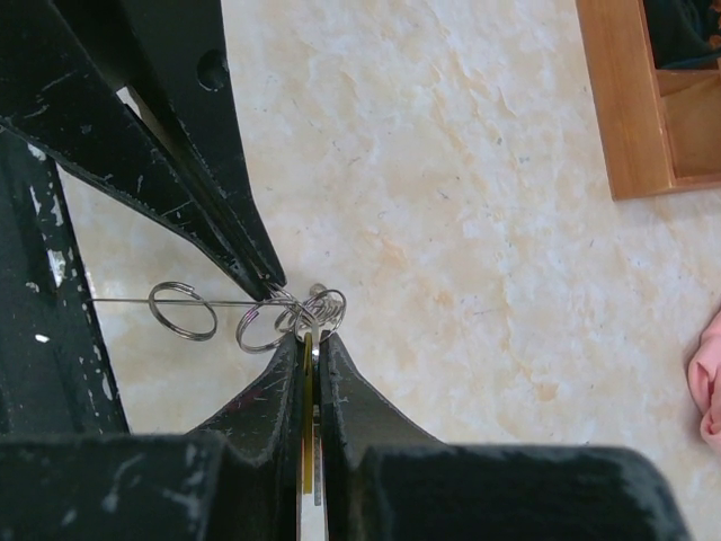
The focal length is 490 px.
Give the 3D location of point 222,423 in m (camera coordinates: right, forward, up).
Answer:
(-0.023, 0.078, -0.025)

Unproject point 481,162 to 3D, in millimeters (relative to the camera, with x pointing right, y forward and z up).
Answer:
(87, 360, 78)

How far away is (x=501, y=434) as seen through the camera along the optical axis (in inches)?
13.67

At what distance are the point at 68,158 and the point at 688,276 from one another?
505mm

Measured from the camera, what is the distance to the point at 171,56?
9.2cm

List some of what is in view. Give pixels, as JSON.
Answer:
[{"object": "keyring", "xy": [181, 311]}]

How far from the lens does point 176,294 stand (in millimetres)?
259

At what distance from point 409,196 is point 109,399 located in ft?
0.713

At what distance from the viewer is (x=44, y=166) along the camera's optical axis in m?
0.234

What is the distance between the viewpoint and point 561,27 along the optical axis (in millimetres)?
409

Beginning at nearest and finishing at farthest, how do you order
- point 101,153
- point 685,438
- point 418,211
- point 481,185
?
point 101,153 < point 418,211 < point 481,185 < point 685,438

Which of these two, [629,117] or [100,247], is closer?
[100,247]

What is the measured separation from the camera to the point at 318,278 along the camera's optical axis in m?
0.296

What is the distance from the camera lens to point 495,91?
37.1 centimetres

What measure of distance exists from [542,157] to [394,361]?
0.201 metres

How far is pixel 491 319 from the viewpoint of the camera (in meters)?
0.351

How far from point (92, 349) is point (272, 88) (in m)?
0.181

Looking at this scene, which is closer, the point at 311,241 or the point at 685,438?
the point at 311,241
